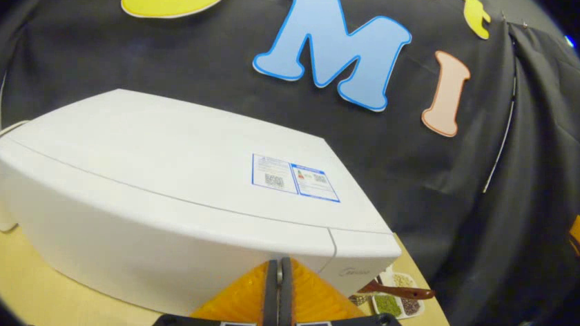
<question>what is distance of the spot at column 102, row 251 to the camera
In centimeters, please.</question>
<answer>Maybe 11.6 cm.</answer>
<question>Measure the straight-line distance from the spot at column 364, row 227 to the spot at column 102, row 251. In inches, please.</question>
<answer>9.0 in</answer>
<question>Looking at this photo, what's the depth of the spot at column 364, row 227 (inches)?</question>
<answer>7.1 in from the camera.</answer>
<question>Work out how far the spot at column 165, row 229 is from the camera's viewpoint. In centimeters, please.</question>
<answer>Looks like 10.8 cm.</answer>
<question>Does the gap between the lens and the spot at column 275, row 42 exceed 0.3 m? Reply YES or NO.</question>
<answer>YES.</answer>
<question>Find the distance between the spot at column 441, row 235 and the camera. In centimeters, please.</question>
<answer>Somewhere near 71.9 cm.</answer>
